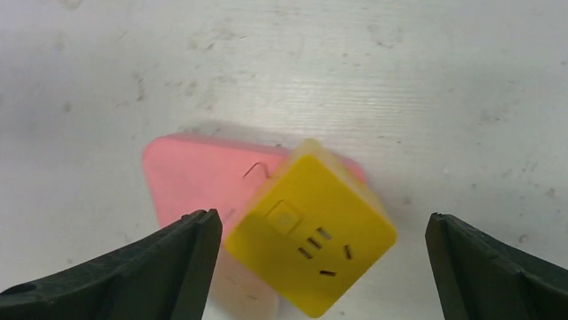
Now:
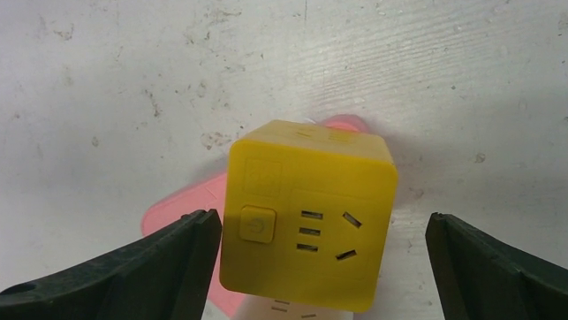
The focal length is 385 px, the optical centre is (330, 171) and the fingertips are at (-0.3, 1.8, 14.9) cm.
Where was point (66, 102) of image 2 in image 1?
[50, 63]
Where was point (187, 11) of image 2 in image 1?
[198, 21]
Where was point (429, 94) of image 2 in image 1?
[381, 142]
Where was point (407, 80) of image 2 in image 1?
[366, 128]
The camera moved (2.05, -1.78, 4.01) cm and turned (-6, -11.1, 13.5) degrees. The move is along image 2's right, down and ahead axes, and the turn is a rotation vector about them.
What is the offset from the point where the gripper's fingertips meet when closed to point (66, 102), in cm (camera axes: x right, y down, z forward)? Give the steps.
Match in image 1: (50, 63)
Lens distortion: small
With the camera's turn undone = (50, 63) rotated by (6, 11.1, -13.5) degrees = (126, 89)
Parallax in x = 126 - 66 = 60 px
Pixels from centre = 126 - 330 = -204 px
Depth = (focal length * move right - pixels from centre * move ahead) / parallax = (385 * 2.05 - (-204) * 4.01) / 60 = (789.25 - (-818.04)) / 60 = 1607.29 / 60 = 26.8 cm
Right of the camera: about -18.6 cm
Down from the camera: about -4.9 cm
Offset = (right, down, depth) - fingertips = (-18.6, -4.9, 26.8) - (-0.3, 1.8, 14.9) = (-18.3, -6.7, 11.9) cm
Between the fingers? no
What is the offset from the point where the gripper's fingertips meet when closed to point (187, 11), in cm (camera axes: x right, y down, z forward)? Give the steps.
Match in image 1: (198, 21)
Lens distortion: small
With the camera's turn undone = (198, 21) rotated by (6, 11.1, -13.5) degrees = (238, 9)
Parallax in x = 238 - 187 = 51 px
Pixels from centre = 238 - 330 = -92 px
Depth = (focal length * move right - pixels from centre * move ahead) / parallax = (385 * 2.05 - (-92) * 4.01) / 51 = (789.25 - (-368.92)) / 51 = 1158.17 / 51 = 22.7 cm
Right of the camera: about -8.5 cm
Down from the camera: about -9.6 cm
Offset = (right, down, depth) - fingertips = (-8.5, -9.6, 22.7) - (-0.3, 1.8, 14.9) = (-8.2, -11.4, 7.8) cm
Between the fingers? no
